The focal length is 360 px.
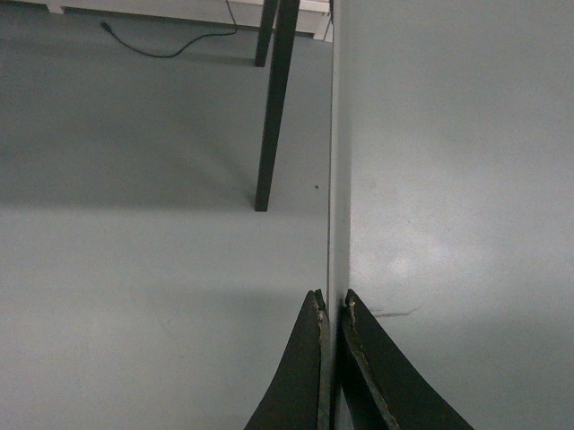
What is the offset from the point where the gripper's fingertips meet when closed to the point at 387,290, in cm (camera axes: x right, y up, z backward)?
(1.8, 0.3, -0.5)

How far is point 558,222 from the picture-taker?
12.5 cm

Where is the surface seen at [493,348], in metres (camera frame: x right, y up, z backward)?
(0.059, -0.038, -0.107)

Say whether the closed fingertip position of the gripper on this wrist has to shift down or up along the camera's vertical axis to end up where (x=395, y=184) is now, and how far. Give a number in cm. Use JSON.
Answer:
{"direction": "up", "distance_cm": 3.4}

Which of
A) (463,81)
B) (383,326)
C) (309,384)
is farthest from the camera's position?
(463,81)

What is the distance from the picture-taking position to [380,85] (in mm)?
124

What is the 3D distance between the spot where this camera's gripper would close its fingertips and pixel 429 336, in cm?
3.2

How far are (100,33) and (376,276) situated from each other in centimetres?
145.3

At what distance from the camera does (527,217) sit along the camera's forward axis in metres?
0.121

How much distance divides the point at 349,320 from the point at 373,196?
1.77 inches

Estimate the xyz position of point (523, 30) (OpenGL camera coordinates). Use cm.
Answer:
(8.9, 7.4, -14.1)

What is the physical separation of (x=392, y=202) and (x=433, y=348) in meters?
0.044

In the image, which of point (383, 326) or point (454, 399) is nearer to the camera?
point (454, 399)

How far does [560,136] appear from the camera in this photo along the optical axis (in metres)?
0.135

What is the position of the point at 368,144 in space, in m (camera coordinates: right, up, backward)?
(0.024, 0.026, -0.120)

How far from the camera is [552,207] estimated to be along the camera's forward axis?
12.6 centimetres

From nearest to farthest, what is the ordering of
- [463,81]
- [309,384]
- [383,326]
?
[309,384], [383,326], [463,81]

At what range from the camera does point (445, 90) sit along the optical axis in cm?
12.6

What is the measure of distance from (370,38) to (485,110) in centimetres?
4.8

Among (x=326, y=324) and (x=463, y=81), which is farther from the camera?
(x=463, y=81)

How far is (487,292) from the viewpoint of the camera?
11.1cm

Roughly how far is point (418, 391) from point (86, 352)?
0.961 m

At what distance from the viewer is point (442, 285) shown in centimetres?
10.8

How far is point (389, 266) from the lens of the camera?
0.107 metres

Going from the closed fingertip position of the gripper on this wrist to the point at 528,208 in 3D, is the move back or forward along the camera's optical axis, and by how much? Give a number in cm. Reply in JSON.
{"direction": "forward", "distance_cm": 2.2}

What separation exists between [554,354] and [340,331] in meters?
0.075
